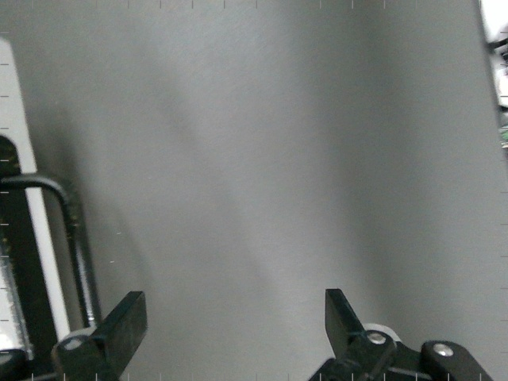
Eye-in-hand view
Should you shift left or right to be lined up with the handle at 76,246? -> left
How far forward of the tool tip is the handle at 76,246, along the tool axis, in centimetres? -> 1.3 cm
